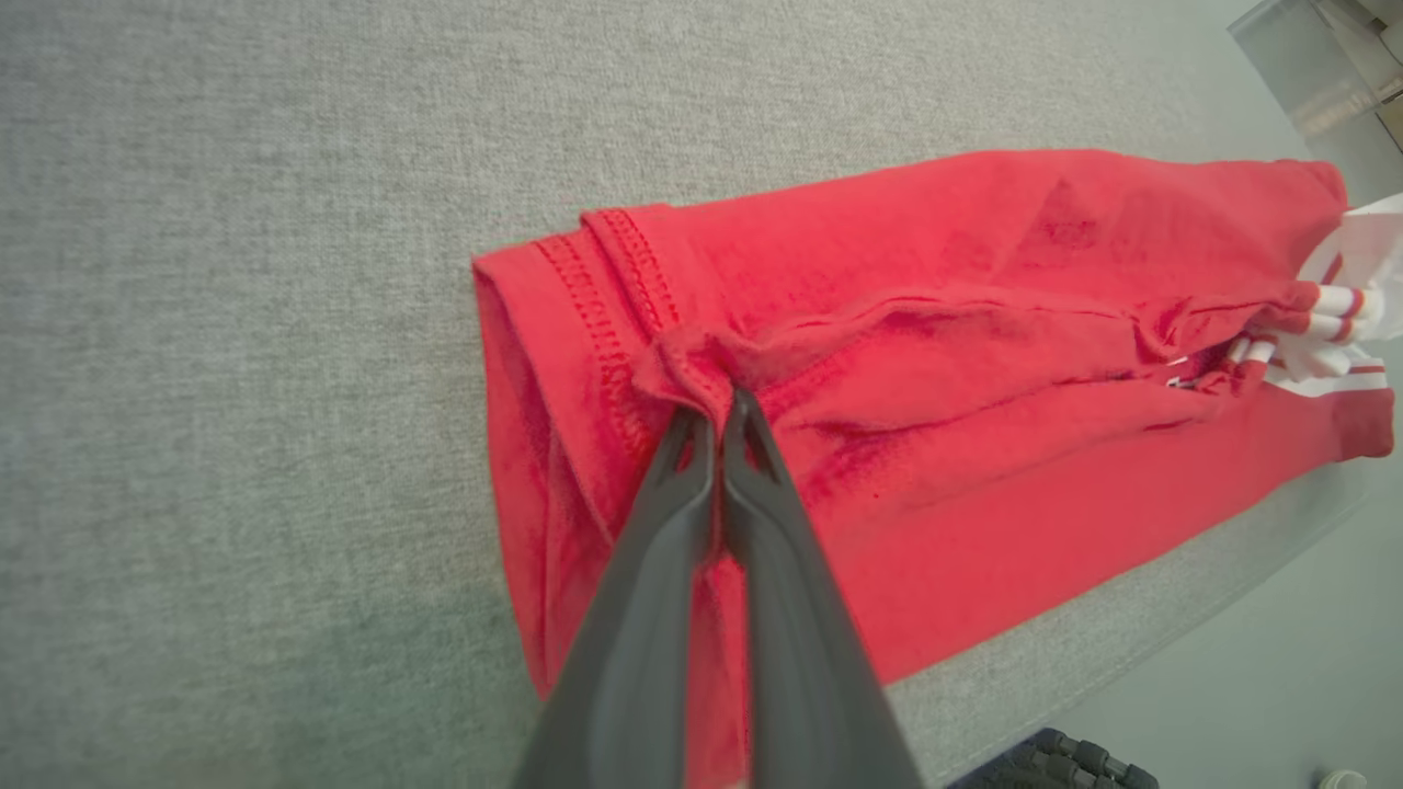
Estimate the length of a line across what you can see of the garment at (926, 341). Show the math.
Actual size ≈ 14.3 cm
Opposite edges: (900, 168), (973, 643)
Size in pixels = √((973 - 900)² + (643 - 168)²) = 481 px
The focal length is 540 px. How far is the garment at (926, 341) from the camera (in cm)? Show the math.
Depth = focal length × actual size / size in pixels = 540 × 14.3 / 481 = 16.1 cm
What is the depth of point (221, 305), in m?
0.10
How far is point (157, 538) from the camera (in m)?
0.09
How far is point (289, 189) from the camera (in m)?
0.11
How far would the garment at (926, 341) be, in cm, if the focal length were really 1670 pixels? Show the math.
Depth = focal length × actual size / size in pixels = 1670 × 14.3 / 481 = 49.6 cm
